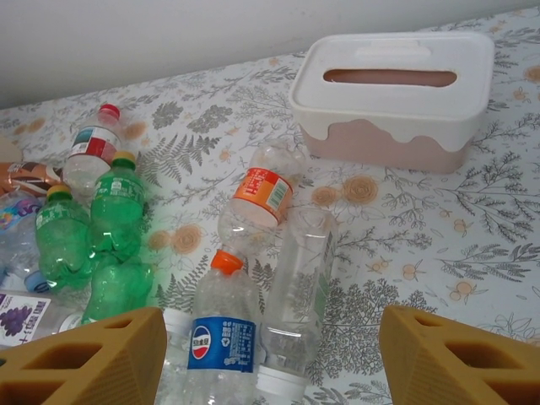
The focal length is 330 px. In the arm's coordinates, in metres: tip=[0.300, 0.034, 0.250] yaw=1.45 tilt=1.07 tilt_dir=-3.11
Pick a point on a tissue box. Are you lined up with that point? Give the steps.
Tissue box: at (396, 100)
Going straight down, the gripper lands at: (350, 389)
Error right in the picture ≈ 0.085 m
Error up in the picture ≈ 0.233 m
Picture right, in the arm's axes = (cos(yaw), sin(yaw)) = (cos(1.45), sin(1.45)) = (0.121, 0.993)
Picture up, in the arm's axes = (-sin(yaw), cos(yaw)) = (-0.993, 0.121)
Move = error right · picture right + error up · picture up = 0.085 · (0.121, 0.993) + 0.233 · (-0.993, 0.121) = (-0.221, 0.113) m
Goal = tip + move = (0.300, 0.034) + (-0.221, 0.113) = (0.079, 0.147) m
Length of the move = √((-0.221)² + 0.113²) = 0.248 m
Lined up (within 0.02 m)? 0.248 ≥ 0.02, so no
